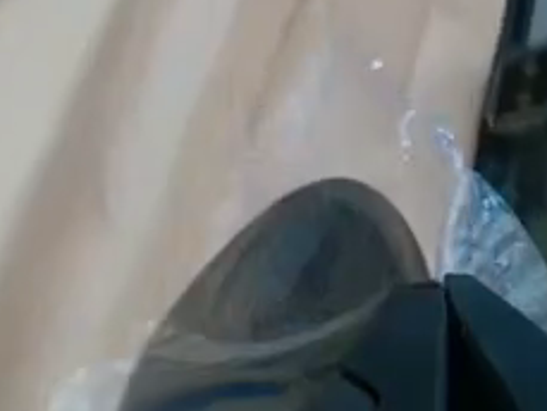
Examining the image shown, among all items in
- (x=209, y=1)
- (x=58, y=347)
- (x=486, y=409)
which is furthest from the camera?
(x=209, y=1)

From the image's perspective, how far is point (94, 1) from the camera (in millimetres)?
300

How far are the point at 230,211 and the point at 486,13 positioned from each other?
186 mm

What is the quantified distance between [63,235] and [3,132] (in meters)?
0.041

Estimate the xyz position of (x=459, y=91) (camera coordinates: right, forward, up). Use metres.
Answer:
(0.093, 0.378, 0.057)

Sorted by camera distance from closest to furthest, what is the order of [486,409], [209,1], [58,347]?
1. [486,409]
2. [58,347]
3. [209,1]

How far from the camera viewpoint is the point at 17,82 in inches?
11.17

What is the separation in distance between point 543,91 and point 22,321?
0.247m

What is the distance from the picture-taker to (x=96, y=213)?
0.289 m

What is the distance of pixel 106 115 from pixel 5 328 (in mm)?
83

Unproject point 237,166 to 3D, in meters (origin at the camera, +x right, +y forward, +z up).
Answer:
(-0.014, 0.316, 0.016)

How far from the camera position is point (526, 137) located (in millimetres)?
364

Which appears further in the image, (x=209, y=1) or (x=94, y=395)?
(x=209, y=1)

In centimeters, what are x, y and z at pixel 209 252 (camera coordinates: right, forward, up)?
(-2.4, 30.5, -1.8)

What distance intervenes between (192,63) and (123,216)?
2.69 inches

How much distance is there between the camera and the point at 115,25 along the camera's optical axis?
0.993 ft

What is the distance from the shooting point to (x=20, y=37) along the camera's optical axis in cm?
28.6

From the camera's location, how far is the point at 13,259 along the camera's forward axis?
27.5 cm

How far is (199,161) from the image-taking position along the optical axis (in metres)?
0.309

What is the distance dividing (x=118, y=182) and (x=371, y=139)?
11.6 cm

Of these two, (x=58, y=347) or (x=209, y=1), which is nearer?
(x=58, y=347)

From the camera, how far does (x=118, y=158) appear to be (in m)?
0.296
